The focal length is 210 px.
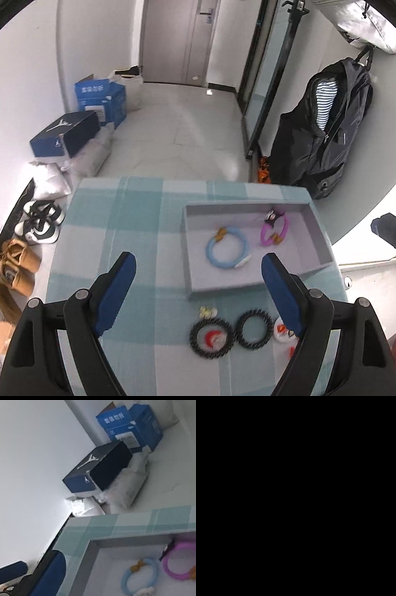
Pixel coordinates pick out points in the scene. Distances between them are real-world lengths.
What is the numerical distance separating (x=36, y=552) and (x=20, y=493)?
32.6 centimetres

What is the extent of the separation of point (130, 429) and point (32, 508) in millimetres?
776

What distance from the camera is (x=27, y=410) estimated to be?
1.09 metres

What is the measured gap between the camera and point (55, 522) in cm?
121.6

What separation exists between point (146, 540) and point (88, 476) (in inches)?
32.74

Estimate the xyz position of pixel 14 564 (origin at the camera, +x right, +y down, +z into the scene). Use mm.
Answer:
(-111, 83, 252)

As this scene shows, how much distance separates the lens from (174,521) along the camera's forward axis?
0.31 metres

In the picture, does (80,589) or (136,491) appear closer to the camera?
(80,589)

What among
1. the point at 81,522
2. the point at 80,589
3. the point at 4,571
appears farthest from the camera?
the point at 81,522

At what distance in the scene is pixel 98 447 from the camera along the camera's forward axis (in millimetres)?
1363

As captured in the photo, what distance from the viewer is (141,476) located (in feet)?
3.77

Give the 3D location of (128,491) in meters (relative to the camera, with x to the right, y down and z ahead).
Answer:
(0.153, -0.035, 1.076)

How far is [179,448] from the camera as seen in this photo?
1240 mm

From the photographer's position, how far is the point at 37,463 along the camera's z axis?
3.761 feet

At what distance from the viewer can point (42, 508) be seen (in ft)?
3.82

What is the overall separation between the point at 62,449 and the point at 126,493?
0.49m

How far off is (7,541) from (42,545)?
20.8cm

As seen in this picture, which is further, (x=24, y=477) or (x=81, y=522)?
(x=24, y=477)

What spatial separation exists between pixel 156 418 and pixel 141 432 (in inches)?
8.96

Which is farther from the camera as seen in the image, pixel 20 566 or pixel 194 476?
pixel 194 476

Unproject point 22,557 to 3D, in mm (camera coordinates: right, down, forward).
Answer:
(-414, 314, 1075)

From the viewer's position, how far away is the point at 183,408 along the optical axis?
164.5 centimetres

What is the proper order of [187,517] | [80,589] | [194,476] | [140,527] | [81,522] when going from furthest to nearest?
[194,476] → [81,522] → [140,527] → [187,517] → [80,589]
